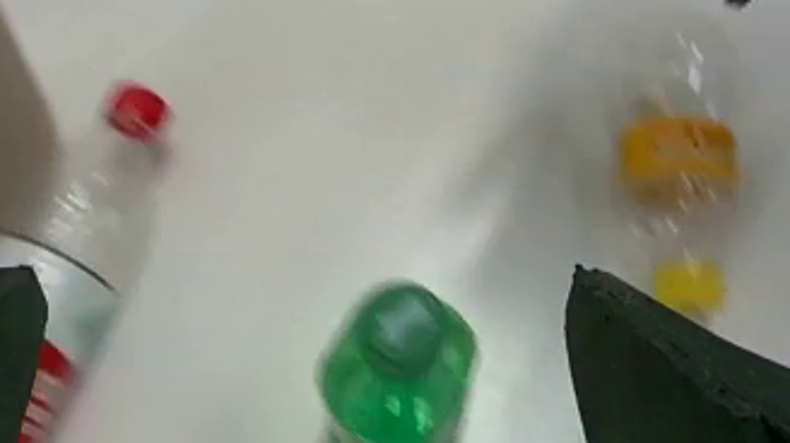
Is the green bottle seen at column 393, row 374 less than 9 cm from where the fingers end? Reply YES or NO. NO
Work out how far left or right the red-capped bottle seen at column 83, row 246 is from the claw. 112 mm to the left
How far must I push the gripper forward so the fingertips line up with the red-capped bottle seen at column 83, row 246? 181 mm
